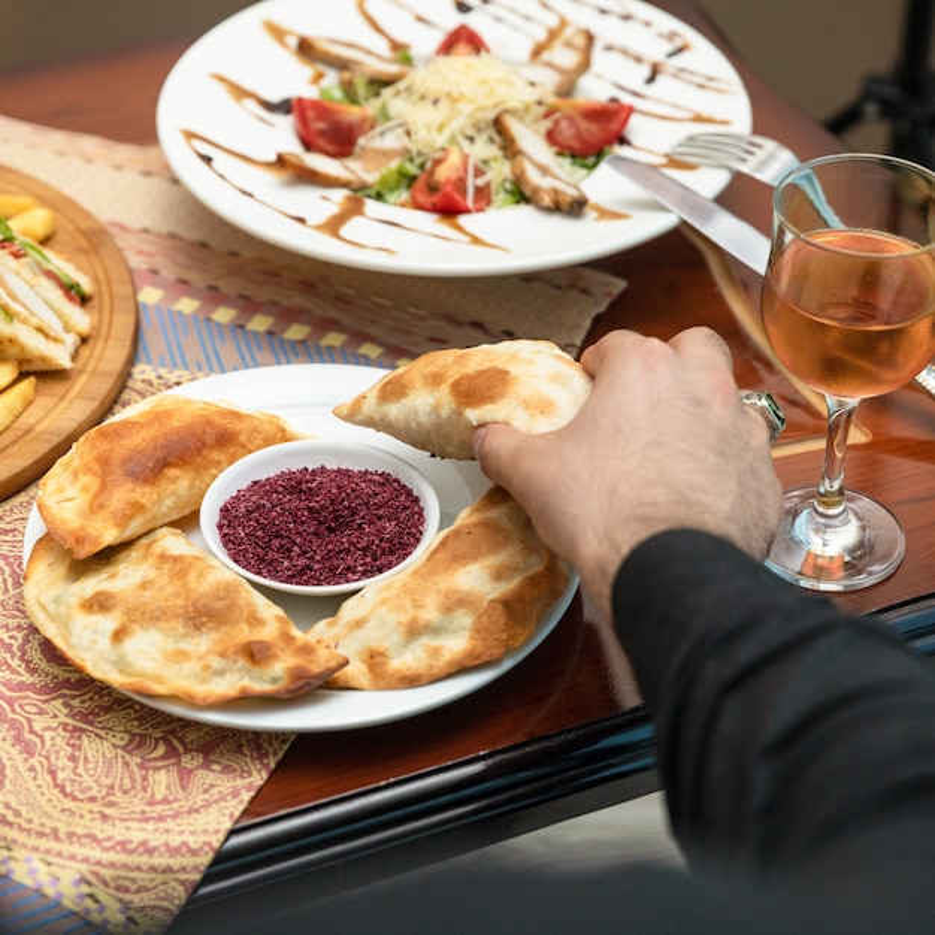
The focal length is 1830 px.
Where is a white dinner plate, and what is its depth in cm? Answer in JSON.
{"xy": [454, 495], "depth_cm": 87.8}
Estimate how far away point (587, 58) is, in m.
1.215
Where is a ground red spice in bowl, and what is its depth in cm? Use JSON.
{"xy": [321, 525], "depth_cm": 83.5}
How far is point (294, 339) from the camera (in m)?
1.047
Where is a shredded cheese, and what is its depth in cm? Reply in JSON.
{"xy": [460, 106], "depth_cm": 114.4}
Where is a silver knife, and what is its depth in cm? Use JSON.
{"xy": [698, 212], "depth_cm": 103.4}
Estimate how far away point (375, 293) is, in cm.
109.0
